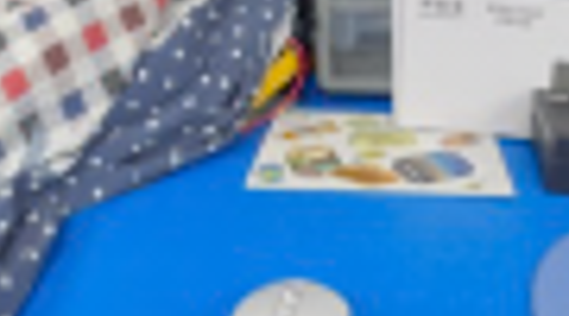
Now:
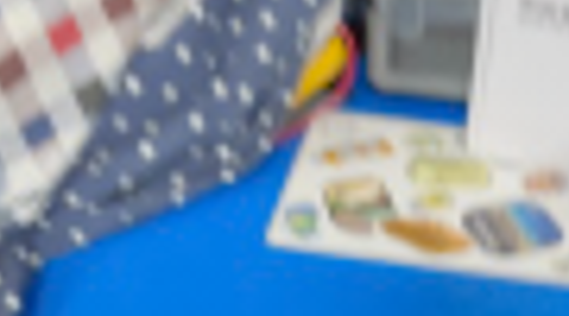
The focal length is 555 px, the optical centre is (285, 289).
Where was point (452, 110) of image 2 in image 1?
[382, 102]
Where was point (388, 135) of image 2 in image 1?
[334, 120]
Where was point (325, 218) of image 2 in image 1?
[288, 170]
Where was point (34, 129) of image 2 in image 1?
[71, 103]
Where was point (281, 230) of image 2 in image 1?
[254, 180]
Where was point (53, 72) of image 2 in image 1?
[86, 62]
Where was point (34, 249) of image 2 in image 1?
[64, 199]
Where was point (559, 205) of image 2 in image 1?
[470, 151]
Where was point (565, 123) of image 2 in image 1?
[468, 91]
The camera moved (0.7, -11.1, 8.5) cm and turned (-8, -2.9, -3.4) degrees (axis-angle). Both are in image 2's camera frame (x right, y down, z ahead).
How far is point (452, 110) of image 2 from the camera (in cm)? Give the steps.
Match in image 1: (382, 102)
Lens distortion: too large to triangulate
Depth ≈ 41.6 cm
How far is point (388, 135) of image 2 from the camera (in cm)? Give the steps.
Match in image 1: (334, 120)
Lens distortion: small
Corrected for the turn = (334, 120) rotated by (8, 2.9, 3.4) degrees = (379, 34)
Shift in y = 34 - 135 = -101 px
Pixels from centre = 34 - 289 = -255 px
Depth = (focal length * move down - pixels from centre * move ahead) / shift = (555 * (-11.1) - (-255) * 8.5) / (-101) = (-6160.5 - (-2167.5)) / (-101) = -3993 / (-101) = 39.5 cm
